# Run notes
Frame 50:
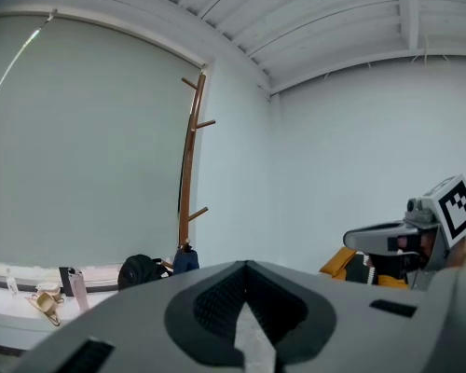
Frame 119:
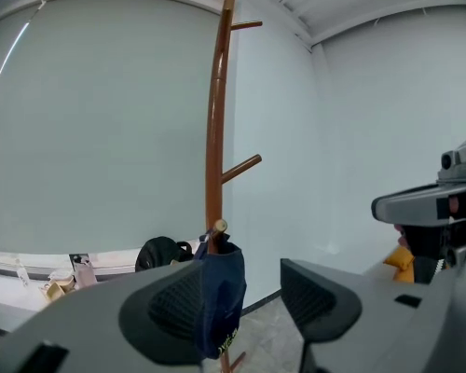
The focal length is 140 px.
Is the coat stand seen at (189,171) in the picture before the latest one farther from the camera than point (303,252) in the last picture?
no

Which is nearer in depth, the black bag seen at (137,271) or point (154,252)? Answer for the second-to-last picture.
the black bag seen at (137,271)

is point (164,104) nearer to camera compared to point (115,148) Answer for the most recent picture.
no

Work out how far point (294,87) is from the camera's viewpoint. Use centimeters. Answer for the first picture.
167.6 centimetres

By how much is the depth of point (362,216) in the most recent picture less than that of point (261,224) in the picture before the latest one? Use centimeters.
56.0 centimetres

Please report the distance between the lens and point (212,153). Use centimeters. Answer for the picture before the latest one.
111.9 centimetres

